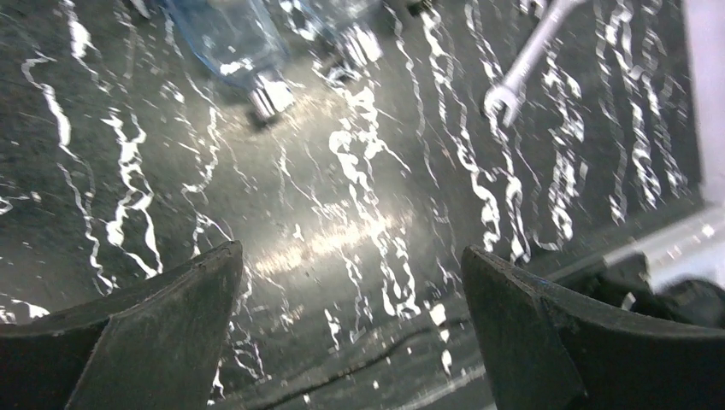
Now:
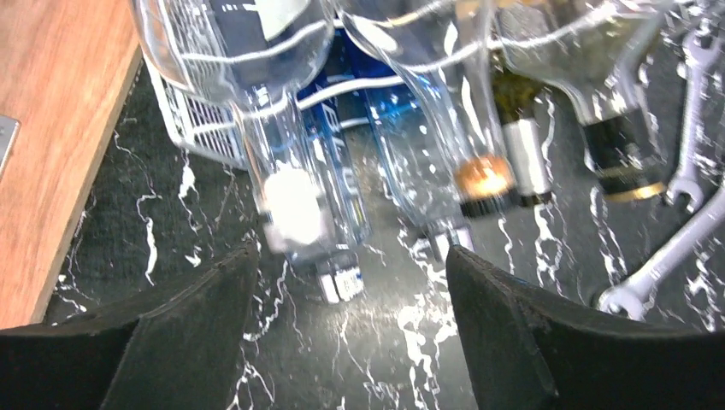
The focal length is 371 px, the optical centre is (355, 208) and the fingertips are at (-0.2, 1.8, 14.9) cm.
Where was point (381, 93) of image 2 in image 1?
out of view
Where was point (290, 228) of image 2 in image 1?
out of view
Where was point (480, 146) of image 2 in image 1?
out of view
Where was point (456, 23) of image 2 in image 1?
out of view
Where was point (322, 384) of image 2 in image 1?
[275, 217]
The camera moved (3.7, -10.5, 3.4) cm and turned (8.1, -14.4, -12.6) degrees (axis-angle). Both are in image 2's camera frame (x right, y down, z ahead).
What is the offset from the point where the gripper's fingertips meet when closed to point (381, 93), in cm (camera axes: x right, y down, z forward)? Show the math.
Match in image 1: out of view, so can't triangulate
Depth by eye ≈ 26.6 cm
Right of the camera = (x − centre x) × depth / focal length = (381 − 355) × 26.6 / 371 = 1.9 cm
Down from the camera = (y − centre y) × depth / focal length = (93 − 208) × 26.6 / 371 = -8.2 cm
From the fingertips = (right, down, depth) − fingertips = (1.9, -8.2, 26.6) − (-0.2, 1.8, 14.9) = (2.1, -10.0, 11.7) cm
Between the fingers? no
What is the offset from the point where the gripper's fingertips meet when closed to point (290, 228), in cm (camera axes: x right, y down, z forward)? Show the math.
Match in image 1: out of view, so can't triangulate
Depth by eye ≈ 16.4 cm
Right of the camera = (x − centre x) × depth / focal length = (290 − 355) × 16.4 / 371 = -2.9 cm
Down from the camera = (y − centre y) × depth / focal length = (228 − 208) × 16.4 / 371 = 0.9 cm
From the fingertips = (right, down, depth) − fingertips = (-2.9, 0.9, 16.4) − (-0.2, 1.8, 14.9) = (-2.7, -0.9, 1.5) cm
Between the fingers? no
